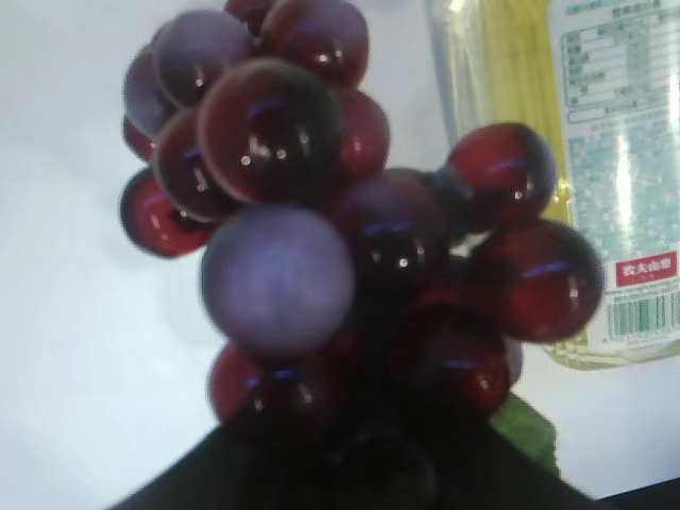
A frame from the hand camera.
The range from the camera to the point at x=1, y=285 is 231 mm.
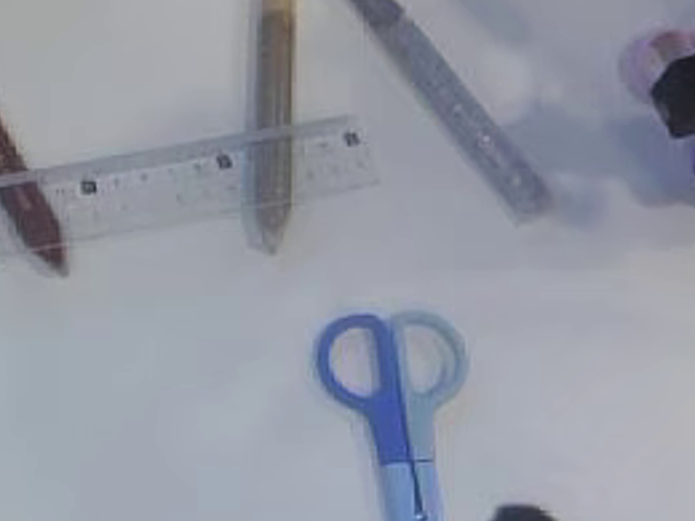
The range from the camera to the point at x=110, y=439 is 429 mm.
